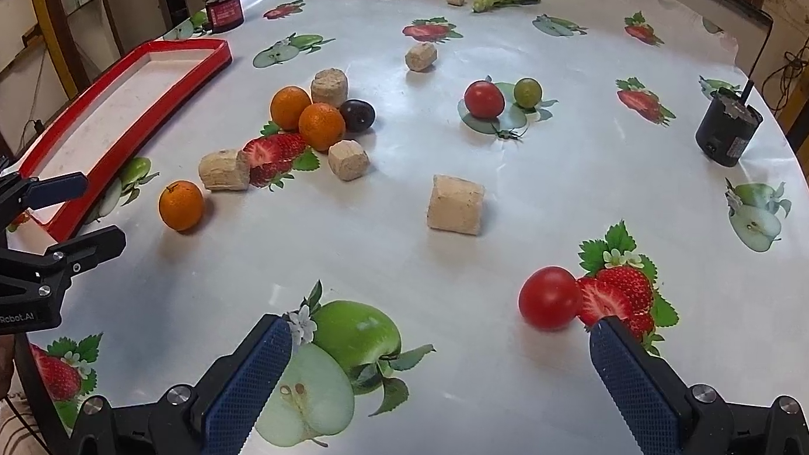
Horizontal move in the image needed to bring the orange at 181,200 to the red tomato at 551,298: right.
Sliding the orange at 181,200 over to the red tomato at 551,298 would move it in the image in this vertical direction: down.
